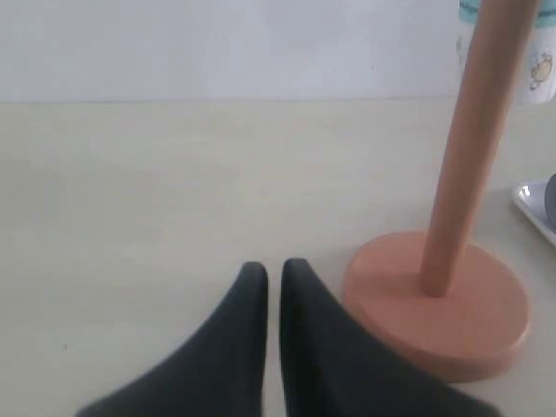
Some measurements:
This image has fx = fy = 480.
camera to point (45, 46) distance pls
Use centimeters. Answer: about 62.8cm
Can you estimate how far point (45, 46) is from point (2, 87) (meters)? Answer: about 0.095m
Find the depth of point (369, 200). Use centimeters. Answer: about 47.1cm
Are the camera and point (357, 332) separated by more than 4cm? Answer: yes
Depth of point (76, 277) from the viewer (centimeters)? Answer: about 38.6cm
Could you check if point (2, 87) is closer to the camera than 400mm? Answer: no
